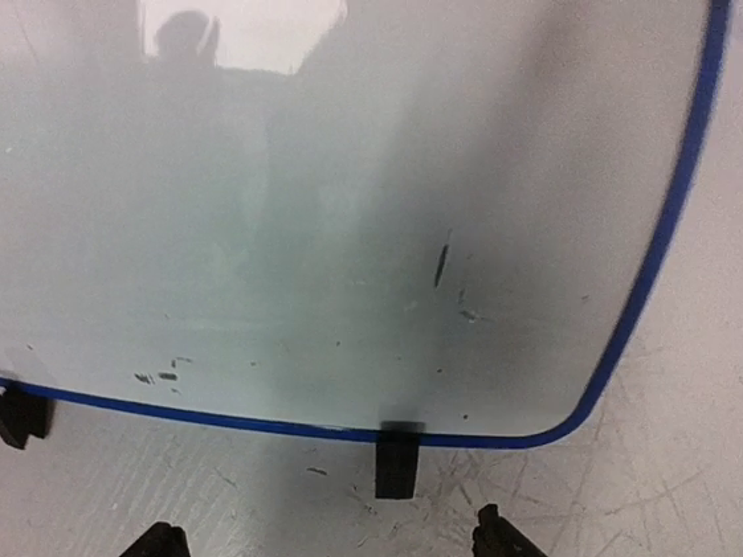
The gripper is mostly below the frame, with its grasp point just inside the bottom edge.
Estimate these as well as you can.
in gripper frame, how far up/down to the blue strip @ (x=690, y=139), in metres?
up 0.090 m

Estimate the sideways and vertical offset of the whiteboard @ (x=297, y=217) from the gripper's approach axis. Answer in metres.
left 0.009 m, then up 0.064 m

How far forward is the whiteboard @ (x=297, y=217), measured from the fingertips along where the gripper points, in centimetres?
3.4 cm

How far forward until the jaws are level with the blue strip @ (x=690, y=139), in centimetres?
1.7 cm

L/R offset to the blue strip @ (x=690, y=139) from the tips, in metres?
right 0.074 m

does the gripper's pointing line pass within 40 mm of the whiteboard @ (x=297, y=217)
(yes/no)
no

